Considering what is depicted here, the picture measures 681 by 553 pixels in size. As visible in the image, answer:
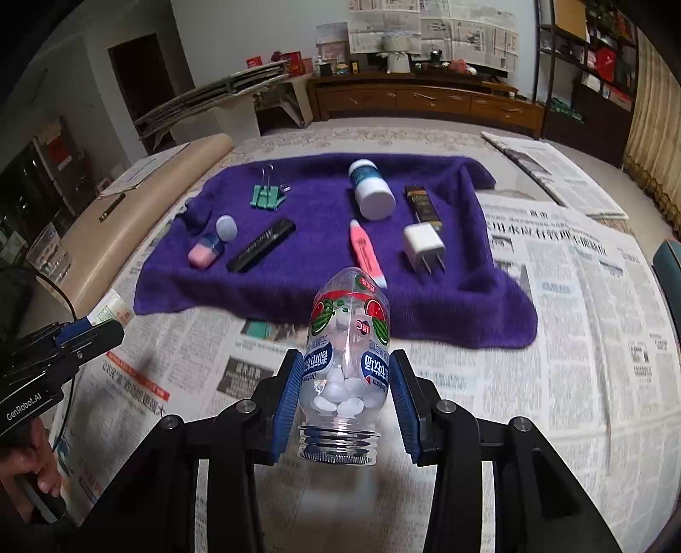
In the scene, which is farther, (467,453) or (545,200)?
(545,200)

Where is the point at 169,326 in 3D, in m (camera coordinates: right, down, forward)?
(-0.172, 0.035, 0.213)

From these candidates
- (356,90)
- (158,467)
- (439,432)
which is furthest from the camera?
(356,90)

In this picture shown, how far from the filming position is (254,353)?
187mm

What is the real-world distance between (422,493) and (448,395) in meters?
0.066

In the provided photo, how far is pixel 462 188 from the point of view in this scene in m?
0.237

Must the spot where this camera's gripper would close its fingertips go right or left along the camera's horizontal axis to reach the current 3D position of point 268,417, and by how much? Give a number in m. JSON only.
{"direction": "left", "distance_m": 0.025}

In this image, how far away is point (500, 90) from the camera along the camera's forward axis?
1249 millimetres

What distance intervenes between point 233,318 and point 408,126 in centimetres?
186.2

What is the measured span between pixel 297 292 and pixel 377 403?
102mm

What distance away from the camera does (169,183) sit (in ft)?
1.209

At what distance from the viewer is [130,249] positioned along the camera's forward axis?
309mm

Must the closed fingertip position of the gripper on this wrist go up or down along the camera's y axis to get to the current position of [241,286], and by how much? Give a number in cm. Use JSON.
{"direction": "up", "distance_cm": 4.0}

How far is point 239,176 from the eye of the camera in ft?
1.071

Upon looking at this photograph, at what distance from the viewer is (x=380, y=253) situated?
0.741ft

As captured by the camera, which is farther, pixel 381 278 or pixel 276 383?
pixel 381 278

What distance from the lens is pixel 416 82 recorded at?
1.416 metres

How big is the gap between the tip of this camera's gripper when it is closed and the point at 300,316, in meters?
0.070

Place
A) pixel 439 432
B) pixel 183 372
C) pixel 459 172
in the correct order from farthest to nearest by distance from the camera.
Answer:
pixel 459 172
pixel 183 372
pixel 439 432

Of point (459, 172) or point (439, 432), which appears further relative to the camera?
point (459, 172)

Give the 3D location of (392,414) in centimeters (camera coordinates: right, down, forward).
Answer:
(2.9, 7.8, 15.0)

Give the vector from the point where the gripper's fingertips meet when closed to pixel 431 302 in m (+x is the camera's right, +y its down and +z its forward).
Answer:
(0.052, -0.029, 0.026)

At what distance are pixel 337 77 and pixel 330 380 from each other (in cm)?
214.1

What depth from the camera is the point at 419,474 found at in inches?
4.84

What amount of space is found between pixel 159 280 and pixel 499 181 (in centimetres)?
42.6

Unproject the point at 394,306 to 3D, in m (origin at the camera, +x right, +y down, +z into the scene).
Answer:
(0.031, 0.010, 0.161)
